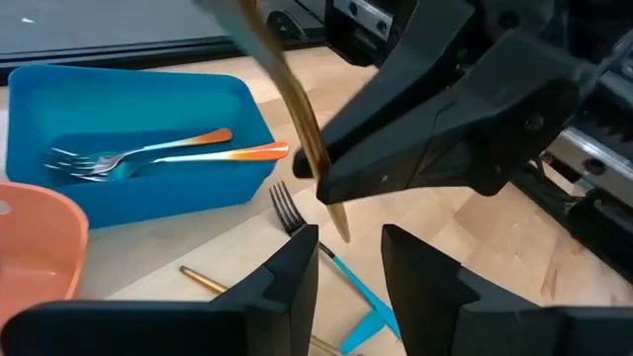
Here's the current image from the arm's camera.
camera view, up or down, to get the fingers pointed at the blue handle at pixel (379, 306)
down
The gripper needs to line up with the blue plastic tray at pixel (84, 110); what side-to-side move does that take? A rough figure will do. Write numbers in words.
left by two hundred twenty-five millimetres
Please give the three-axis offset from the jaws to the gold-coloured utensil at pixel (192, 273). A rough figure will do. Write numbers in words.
left by one hundred thirteen millimetres, then down by one hundred two millimetres, then forward by one hundred nineteen millimetres
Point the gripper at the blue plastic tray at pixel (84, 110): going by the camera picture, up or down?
up
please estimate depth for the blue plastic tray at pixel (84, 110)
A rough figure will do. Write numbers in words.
two hundred eighty-nine millimetres
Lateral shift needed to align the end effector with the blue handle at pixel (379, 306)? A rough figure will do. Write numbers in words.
right by forty-six millimetres
